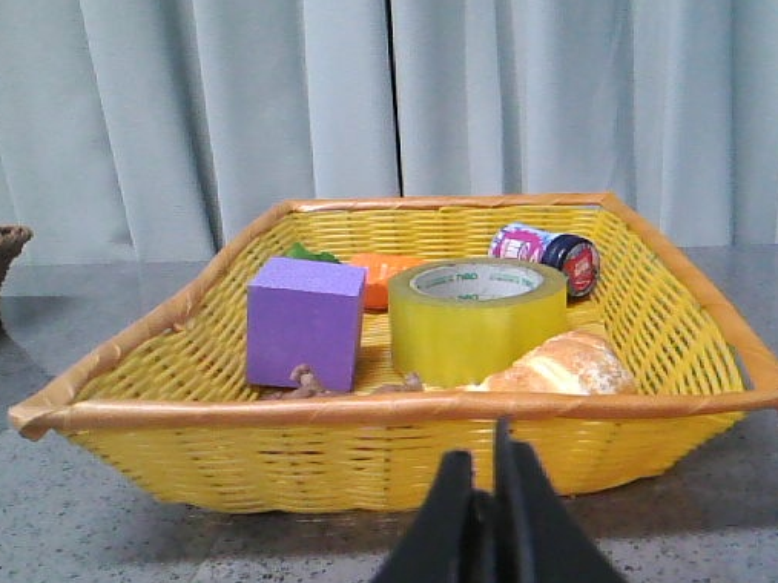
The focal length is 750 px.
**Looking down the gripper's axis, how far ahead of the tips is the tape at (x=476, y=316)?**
Roughly 28.4 cm.

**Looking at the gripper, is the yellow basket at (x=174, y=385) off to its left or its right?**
Left.

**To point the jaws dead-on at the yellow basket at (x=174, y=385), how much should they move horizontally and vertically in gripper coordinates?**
15.1 cm to the left, 9.9 cm down.

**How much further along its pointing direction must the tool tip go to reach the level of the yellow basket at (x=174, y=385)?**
Roughly 23.2 cm.

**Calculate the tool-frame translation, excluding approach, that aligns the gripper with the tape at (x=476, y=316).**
0.5 cm to the left, 8.3 cm down.

